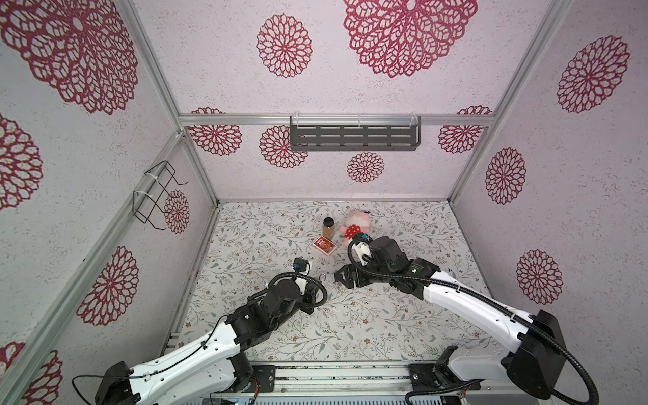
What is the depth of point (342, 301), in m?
0.91
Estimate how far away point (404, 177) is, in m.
1.18
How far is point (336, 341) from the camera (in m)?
0.83
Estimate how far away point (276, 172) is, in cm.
116.1
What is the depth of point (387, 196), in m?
1.28
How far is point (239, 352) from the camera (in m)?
0.54
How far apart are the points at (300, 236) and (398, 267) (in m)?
0.58
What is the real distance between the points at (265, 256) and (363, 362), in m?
0.53
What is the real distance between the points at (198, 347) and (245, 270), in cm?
52.2
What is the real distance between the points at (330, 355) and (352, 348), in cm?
7.3
